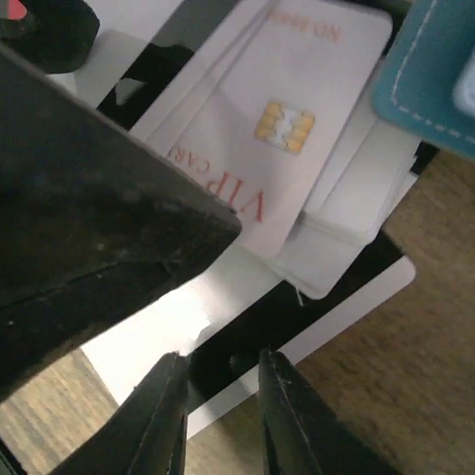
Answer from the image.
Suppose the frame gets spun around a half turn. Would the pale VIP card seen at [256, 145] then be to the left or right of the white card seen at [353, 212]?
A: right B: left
A: right
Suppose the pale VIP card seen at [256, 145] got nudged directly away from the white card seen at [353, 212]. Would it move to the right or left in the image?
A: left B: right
A: left
